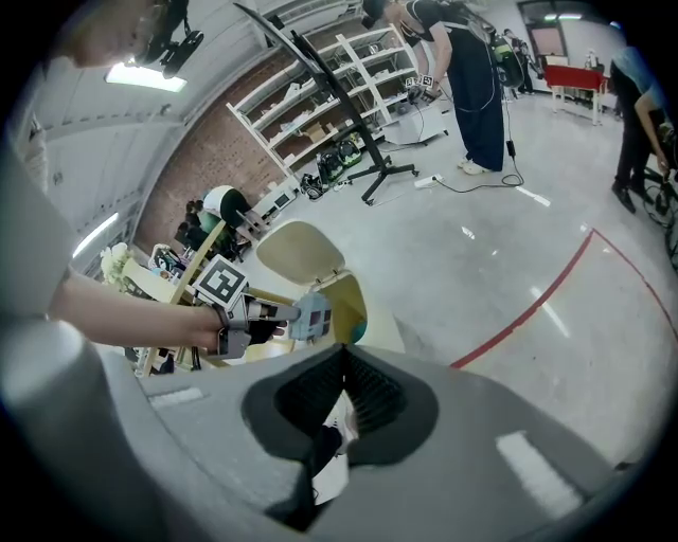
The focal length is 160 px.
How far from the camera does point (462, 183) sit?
0.94 meters

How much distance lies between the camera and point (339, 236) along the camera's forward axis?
134.0 cm

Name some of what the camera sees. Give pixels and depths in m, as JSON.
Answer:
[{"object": "wrapper", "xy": [313, 314], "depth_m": 0.339}, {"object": "bin", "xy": [355, 308], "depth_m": 0.687}]

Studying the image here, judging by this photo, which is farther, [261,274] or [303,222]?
[261,274]

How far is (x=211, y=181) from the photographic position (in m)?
2.51

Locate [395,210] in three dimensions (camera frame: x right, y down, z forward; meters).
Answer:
(0.396, -0.427, 1.153)

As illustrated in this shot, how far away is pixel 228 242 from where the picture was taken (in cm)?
230.5

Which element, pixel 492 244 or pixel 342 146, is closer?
pixel 492 244

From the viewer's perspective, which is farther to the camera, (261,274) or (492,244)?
(261,274)

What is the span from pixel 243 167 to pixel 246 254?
1.76 meters

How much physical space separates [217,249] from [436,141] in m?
3.49

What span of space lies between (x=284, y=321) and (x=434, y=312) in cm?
61.5

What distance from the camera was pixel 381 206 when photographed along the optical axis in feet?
4.16

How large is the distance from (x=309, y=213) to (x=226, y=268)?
6.408ft

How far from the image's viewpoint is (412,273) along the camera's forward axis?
0.80m

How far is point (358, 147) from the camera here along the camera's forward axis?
2336 millimetres

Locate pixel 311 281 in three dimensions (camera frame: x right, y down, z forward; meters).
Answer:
(-0.103, 0.049, 0.511)

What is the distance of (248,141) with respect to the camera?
7.517ft
